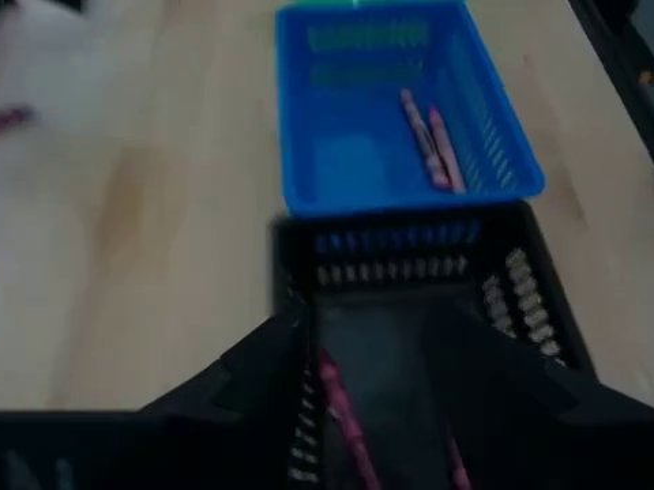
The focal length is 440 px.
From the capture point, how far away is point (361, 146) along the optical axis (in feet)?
0.908

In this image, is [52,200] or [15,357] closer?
[15,357]

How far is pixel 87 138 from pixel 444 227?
0.234 meters

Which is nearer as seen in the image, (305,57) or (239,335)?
(239,335)

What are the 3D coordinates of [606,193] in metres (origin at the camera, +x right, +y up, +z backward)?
(0.166, 0.030, -0.258)

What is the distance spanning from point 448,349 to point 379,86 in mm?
245

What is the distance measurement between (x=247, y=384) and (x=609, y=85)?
13.70 inches

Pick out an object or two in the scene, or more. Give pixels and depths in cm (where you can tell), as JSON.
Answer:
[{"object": "black tray", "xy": [522, 300], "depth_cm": 18.3}, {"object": "blue tray", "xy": [303, 177]}, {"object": "magenta crayon", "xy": [338, 400], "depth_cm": 19.1}]

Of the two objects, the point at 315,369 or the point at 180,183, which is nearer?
the point at 315,369

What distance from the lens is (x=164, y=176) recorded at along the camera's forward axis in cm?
27.0

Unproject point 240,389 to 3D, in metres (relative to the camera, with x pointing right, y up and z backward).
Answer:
(-0.012, -0.021, -0.064)

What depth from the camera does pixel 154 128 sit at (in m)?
0.290

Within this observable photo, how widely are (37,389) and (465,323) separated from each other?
0.204m

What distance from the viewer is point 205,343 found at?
0.215m

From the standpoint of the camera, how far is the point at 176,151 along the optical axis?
0.279 m

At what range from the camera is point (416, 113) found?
0.278 meters

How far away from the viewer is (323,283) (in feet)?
0.711

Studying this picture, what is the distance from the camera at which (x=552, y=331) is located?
0.165 meters
